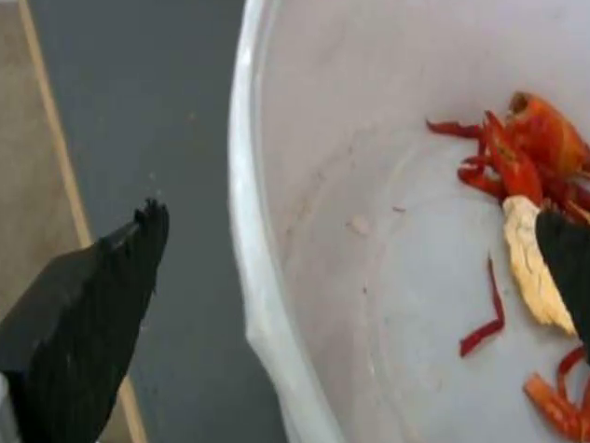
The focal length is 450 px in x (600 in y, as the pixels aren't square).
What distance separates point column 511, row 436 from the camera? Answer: 17.7 cm
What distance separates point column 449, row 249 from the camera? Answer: 21.0 cm
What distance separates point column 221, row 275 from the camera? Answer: 19.6 cm
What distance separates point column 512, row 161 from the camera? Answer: 21.4 cm
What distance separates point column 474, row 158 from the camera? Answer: 23.0 cm
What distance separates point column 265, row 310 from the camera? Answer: 10.8 cm
